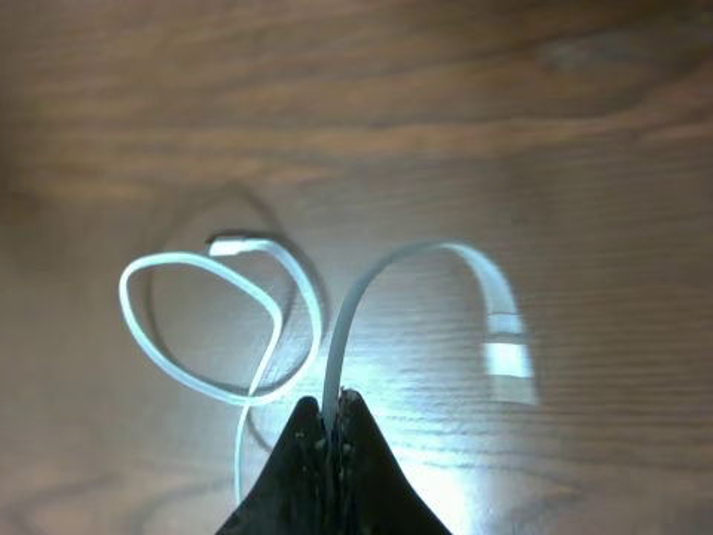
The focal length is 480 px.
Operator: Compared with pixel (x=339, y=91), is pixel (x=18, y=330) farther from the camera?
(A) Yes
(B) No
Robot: A
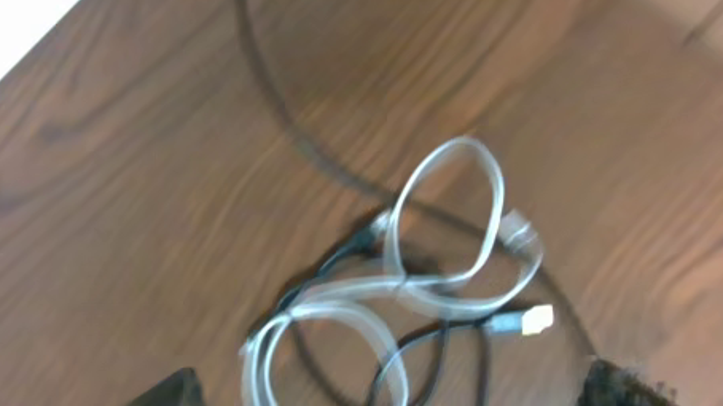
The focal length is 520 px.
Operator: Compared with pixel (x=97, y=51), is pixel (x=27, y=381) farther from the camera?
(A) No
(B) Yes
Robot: A
